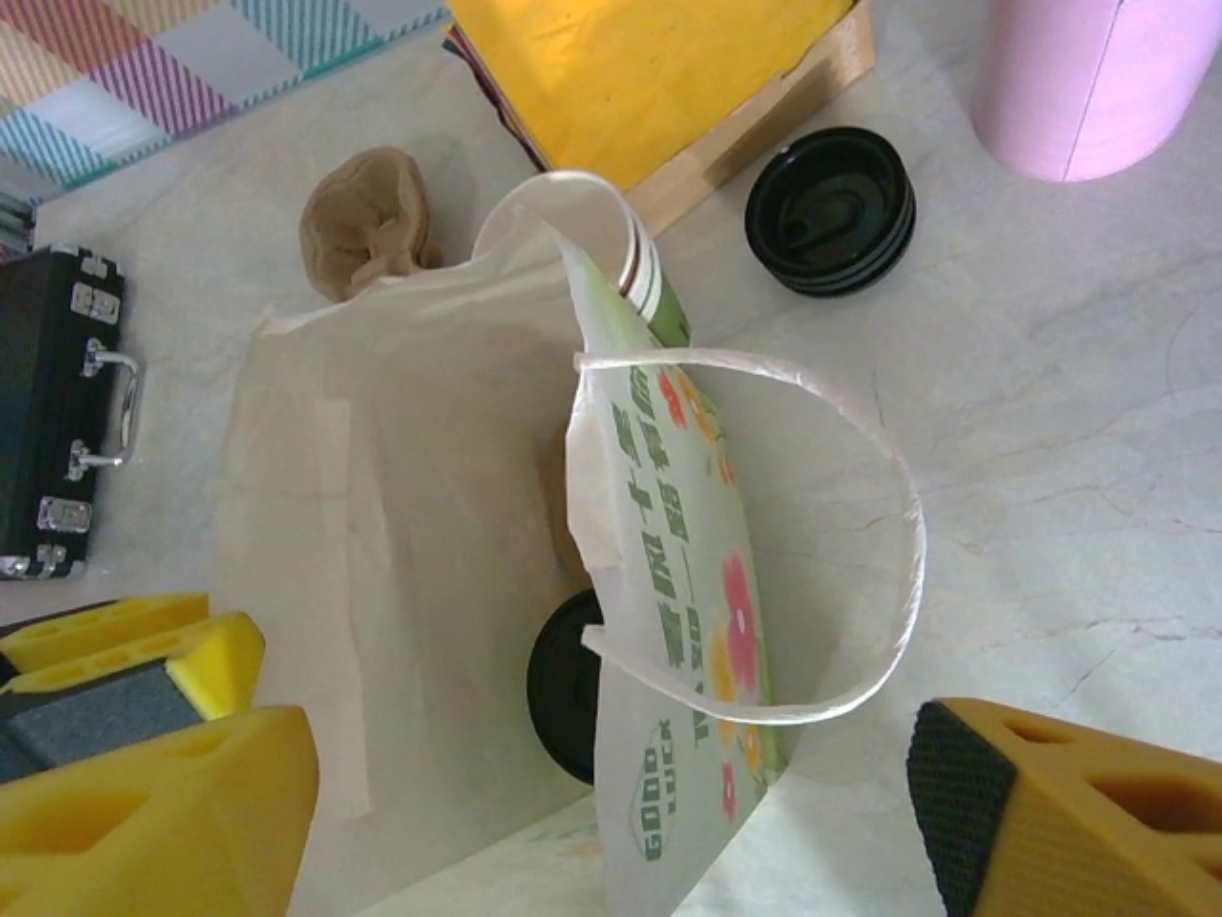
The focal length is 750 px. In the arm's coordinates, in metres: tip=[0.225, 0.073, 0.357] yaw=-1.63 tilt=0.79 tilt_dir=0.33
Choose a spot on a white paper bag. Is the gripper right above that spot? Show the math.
White paper bag: at (382, 516)
Going straight down, the gripper lands at: (842, 676)
Offset right in the image: about -0.157 m
Offset up in the image: about 0.067 m
Image right, in the arm's axes = (cos(yaw), sin(yaw)) = (cos(-1.63), sin(-1.63)) = (-0.059, -0.998)
Image up, in the arm's axes = (-sin(yaw), cos(yaw)) = (0.998, -0.059)
Move = offset right * image right + offset up * image up = -0.157 * (-0.059, -0.998) + 0.067 * (0.998, -0.059) = (0.076, 0.153) m
Target = tip + move = (0.225, 0.073) + (0.076, 0.153) = (0.301, 0.226) m
Distance to move = sqrt(0.076^2 + 0.153^2) = 0.171 m
Lined up (within 0.02 m)? 0.171 >= 0.02, so no
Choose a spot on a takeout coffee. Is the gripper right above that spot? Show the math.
Takeout coffee: at (615, 245)
Going straight down, the gripper lands at: (842, 676)
Offset right in the image: about -0.073 m
Offset up in the image: about 0.196 m
Image right, in the arm's axes = (cos(yaw), sin(yaw)) = (cos(-1.63), sin(-1.63)) = (-0.059, -0.998)
Image up, in the arm's axes = (-sin(yaw), cos(yaw)) = (0.998, -0.059)
Move = offset right * image right + offset up * image up = -0.073 * (-0.059, -0.998) + 0.196 * (0.998, -0.059) = (0.200, 0.061) m
Target = tip + move = (0.225, 0.073) + (0.200, 0.061) = (0.425, 0.134) m
Distance to move = sqrt(0.200^2 + 0.061^2) = 0.209 m
Lined up (within 0.02 m)? 0.209 >= 0.02, so no
